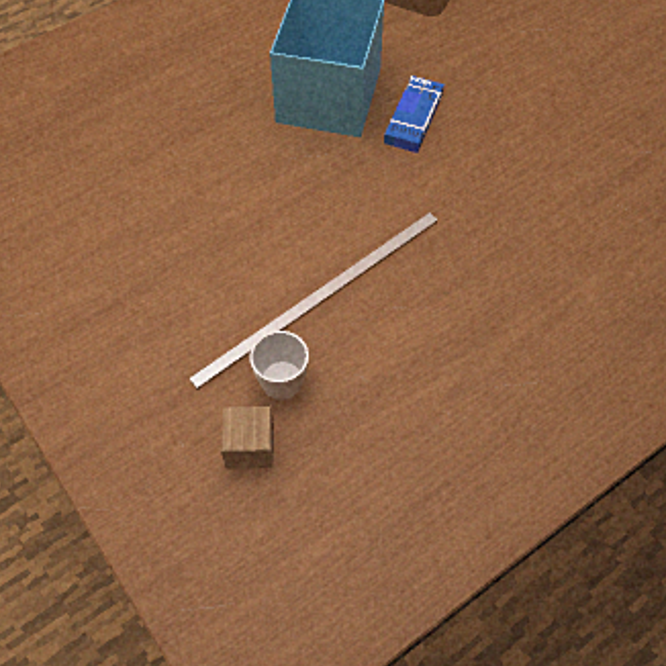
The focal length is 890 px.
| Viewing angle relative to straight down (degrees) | 30 |
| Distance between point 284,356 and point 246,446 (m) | 0.106 |
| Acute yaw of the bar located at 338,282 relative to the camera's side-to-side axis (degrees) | 40 |
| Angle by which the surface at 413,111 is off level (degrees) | 0 |
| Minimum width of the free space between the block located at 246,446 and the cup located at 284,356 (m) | 0.019 |
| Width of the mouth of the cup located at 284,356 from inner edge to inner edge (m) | 0.046 |
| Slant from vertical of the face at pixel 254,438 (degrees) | 89 |
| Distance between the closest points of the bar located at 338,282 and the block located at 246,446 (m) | 0.046 |
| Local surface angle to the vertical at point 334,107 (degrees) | 0 |
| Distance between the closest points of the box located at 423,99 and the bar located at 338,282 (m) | 0.085 |
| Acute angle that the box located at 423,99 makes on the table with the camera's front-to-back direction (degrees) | 21 |
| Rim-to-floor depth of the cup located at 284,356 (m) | 0.043 |
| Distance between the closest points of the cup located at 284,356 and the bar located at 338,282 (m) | 0.022 |
